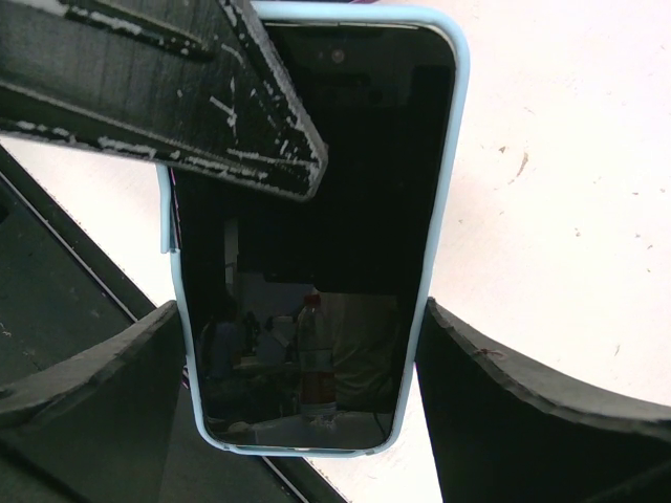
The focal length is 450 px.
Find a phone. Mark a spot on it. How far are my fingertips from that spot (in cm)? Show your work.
Where the fingertips would meet: pixel (304, 309), depth ≈ 14.9 cm
Phone: pixel (302, 275), depth ≈ 12.8 cm
Ahead = object depth − fingertip depth = 12.8 − 14.9 = -2.1 cm
Right of the fingertips ≈ 0.0 cm
Down from the fingertips ≈ -1.2 cm
Distance = √(ahead² + right² + down²) = √((-2.1)² + 0.0² + (-1.2)²) = 2.4 cm
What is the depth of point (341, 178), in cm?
11.5
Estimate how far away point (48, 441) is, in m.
0.065
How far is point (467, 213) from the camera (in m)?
0.292
